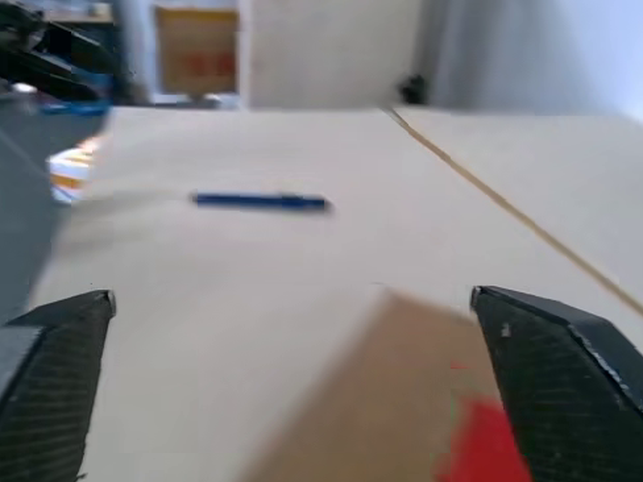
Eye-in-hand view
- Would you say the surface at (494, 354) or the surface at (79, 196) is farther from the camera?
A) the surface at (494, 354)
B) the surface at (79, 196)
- B)
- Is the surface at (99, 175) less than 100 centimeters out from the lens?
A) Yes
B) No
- A)
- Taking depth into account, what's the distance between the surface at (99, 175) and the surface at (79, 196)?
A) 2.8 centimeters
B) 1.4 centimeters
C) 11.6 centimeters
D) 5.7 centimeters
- D)
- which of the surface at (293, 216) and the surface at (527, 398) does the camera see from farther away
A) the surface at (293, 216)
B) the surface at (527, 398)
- A)
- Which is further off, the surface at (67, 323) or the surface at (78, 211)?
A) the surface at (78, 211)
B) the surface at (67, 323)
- A)
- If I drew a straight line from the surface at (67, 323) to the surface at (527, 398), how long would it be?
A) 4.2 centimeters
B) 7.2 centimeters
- B)
